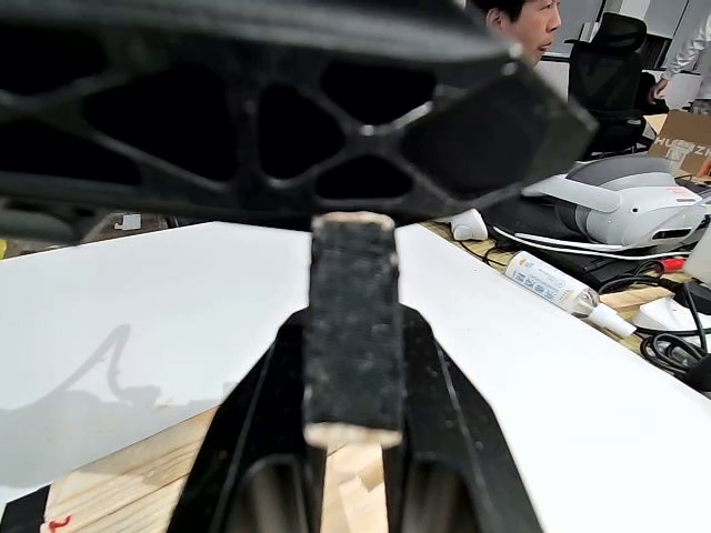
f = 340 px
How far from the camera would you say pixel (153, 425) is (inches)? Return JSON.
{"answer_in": 9.5}
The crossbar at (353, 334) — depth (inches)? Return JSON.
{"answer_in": 2.2}
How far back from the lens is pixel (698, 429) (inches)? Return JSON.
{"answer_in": 10.3}
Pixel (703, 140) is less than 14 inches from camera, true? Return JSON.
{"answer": false}
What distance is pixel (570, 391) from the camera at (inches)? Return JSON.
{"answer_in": 11.3}
